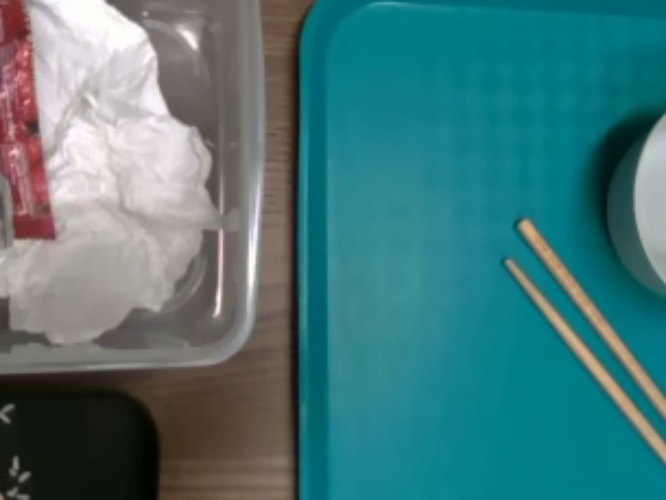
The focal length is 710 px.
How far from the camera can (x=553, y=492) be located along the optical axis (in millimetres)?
384

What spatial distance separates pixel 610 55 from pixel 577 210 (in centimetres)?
9.2

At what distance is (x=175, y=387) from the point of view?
358 mm

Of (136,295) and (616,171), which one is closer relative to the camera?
(136,295)

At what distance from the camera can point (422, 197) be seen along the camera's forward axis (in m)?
0.385

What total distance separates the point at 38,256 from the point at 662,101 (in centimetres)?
35.0

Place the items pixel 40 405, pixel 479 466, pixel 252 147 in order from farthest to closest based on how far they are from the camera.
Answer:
pixel 479 466
pixel 40 405
pixel 252 147

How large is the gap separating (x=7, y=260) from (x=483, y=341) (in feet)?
0.798

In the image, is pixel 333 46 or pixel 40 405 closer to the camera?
pixel 40 405

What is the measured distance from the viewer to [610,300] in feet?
1.308

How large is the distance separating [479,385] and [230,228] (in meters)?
0.157

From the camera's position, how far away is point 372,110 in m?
0.384

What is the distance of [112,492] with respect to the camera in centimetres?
34.5

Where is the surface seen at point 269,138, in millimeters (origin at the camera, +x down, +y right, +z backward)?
(-58, -33, -375)

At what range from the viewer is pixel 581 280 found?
397mm

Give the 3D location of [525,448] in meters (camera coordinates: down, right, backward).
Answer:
(0.108, 0.105, -0.384)

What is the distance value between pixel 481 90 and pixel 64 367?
25.9cm

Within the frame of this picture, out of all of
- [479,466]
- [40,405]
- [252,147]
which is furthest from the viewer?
[479,466]

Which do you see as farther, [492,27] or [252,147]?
[492,27]

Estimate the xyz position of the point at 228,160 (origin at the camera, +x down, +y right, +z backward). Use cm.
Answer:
(-4.5, -5.3, -36.0)

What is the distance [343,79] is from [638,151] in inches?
6.19

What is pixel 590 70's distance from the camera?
1.337 feet

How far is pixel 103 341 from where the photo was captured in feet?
1.114
